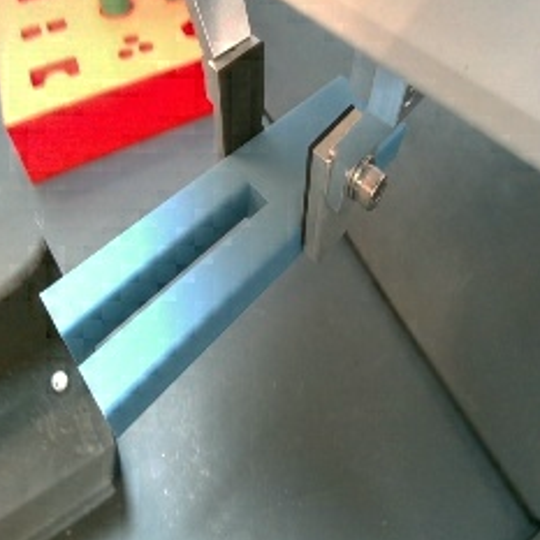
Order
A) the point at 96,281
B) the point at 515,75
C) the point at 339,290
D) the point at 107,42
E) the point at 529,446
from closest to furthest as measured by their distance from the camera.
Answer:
the point at 515,75
the point at 96,281
the point at 529,446
the point at 339,290
the point at 107,42

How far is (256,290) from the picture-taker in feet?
0.420

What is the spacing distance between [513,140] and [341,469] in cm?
19.6

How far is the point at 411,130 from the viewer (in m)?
0.274

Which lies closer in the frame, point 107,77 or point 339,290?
point 339,290

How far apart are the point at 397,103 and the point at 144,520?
0.210m

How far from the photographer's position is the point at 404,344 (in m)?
0.267

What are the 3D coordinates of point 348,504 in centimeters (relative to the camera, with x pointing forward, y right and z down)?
(21.7, 4.7, 10.5)

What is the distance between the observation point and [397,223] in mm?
276

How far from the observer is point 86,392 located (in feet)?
0.765

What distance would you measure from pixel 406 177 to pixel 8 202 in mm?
341

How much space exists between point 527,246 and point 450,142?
2.84 inches

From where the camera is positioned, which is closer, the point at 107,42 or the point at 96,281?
the point at 96,281

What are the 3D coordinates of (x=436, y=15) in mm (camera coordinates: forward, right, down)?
(63, 29, -34)

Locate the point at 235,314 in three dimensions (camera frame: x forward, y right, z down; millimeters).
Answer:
(124, -12, 11)

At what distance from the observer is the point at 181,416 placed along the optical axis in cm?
23.7

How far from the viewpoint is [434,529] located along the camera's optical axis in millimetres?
212

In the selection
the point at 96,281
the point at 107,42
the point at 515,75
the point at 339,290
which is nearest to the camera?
the point at 515,75

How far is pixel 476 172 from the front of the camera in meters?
0.242

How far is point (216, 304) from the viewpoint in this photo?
0.116 metres

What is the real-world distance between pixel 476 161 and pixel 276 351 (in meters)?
0.167

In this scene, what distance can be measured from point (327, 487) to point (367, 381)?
6.2 centimetres

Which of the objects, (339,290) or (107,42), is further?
(107,42)
